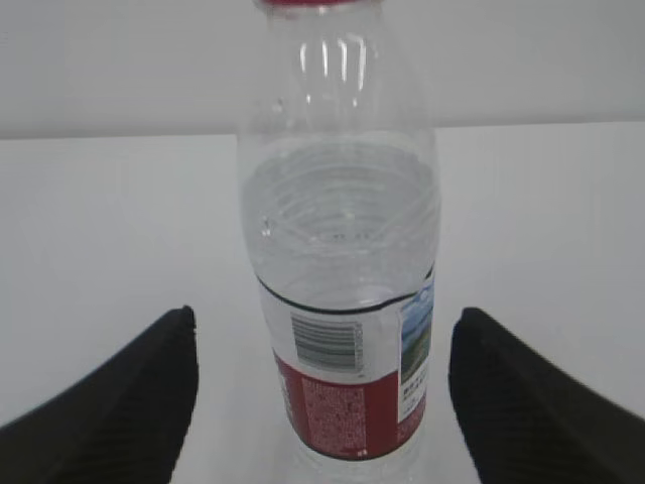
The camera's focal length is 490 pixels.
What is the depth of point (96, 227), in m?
0.413
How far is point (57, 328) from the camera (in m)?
0.324
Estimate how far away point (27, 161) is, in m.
0.515
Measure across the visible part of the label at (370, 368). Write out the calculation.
Real span: about 5.5 cm
Edges: (279, 373), (426, 365)
Span in pixels = sqrt((426 - 279)^2 + (373 - 365)^2) = 147 px
